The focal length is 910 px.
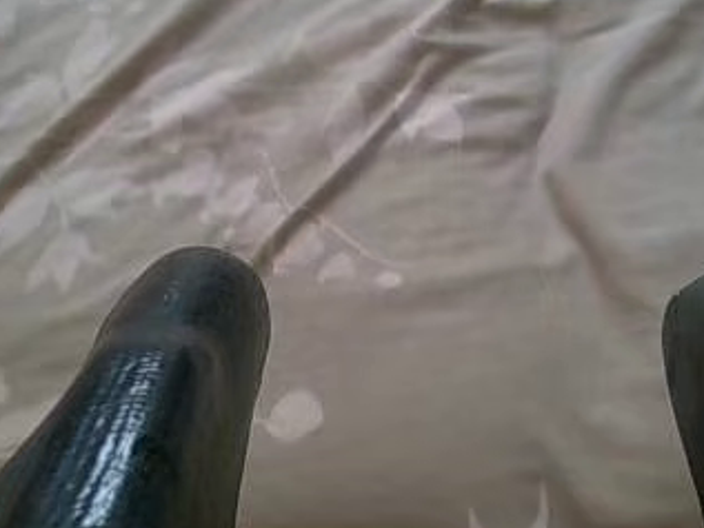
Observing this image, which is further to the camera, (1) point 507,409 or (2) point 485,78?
(2) point 485,78

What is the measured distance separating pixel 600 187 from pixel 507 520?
0.473 ft

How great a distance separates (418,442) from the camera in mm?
325

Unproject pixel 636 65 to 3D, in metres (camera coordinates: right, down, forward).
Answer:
(0.129, -0.090, 0.400)

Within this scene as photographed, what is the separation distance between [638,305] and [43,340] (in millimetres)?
240

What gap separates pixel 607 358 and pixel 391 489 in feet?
0.308

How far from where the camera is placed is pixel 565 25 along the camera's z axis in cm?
41.9

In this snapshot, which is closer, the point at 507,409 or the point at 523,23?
the point at 507,409

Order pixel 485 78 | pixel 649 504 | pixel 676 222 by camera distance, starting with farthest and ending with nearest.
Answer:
pixel 485 78, pixel 676 222, pixel 649 504

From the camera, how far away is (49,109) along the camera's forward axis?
0.440 meters

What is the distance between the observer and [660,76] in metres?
0.393

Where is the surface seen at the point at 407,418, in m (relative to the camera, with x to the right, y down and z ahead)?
(0.020, 0.058, 0.331)

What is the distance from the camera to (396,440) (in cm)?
32.7

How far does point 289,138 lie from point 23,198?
0.124m

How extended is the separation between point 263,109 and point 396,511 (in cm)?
20.0

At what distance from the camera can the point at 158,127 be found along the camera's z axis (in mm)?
424

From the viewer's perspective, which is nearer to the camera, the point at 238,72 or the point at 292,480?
the point at 292,480

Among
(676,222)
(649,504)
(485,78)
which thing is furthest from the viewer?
(485,78)

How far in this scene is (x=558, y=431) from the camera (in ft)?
1.050

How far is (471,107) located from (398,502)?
0.181m

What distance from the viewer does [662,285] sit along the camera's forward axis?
1.118 feet

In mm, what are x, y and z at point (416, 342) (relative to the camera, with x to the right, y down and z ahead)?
(24, 31, 346)

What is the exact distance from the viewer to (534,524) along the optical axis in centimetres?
30.9
